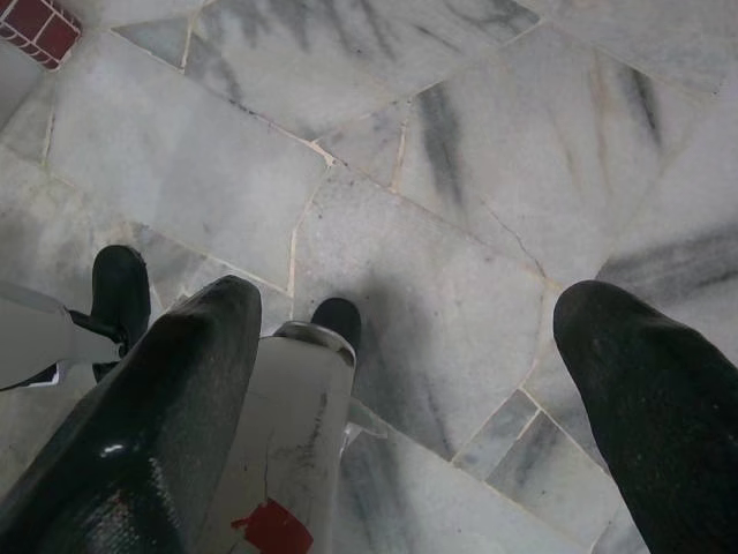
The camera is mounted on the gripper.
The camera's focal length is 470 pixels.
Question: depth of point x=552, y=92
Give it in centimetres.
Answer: It's 64 centimetres away.

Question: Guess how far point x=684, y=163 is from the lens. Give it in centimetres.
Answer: Looks like 64 centimetres.

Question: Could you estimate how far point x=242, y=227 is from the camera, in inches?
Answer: Approximately 25 inches.

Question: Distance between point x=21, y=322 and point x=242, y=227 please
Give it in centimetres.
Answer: 30 centimetres or so.

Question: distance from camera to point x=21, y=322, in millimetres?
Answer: Estimated at 376 millimetres.

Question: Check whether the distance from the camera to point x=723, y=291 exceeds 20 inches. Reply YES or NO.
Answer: YES

